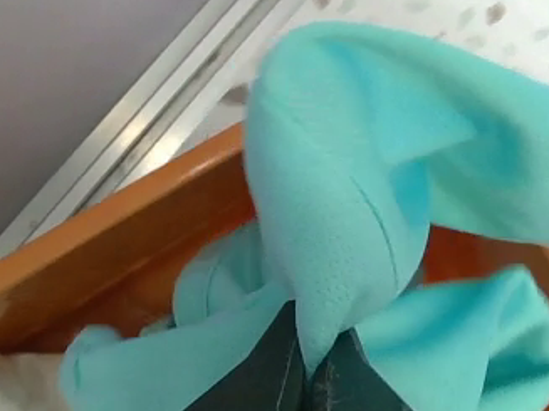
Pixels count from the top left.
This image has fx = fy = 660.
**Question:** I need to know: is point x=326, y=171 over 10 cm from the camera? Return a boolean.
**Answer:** true

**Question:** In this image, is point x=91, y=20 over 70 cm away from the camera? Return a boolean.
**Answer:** false

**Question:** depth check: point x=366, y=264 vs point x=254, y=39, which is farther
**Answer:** point x=254, y=39

